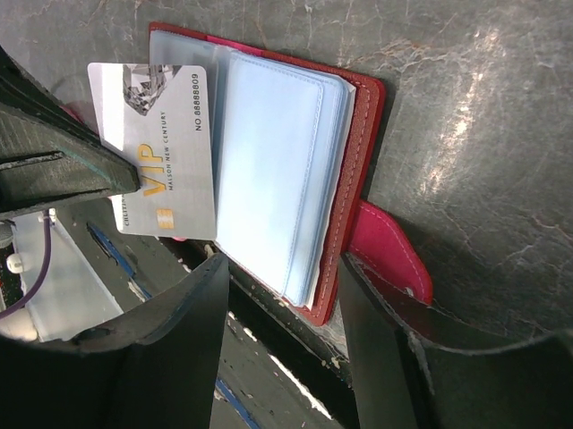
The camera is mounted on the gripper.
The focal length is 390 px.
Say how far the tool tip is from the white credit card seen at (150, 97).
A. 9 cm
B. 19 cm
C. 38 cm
A
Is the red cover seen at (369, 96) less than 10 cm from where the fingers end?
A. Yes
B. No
A
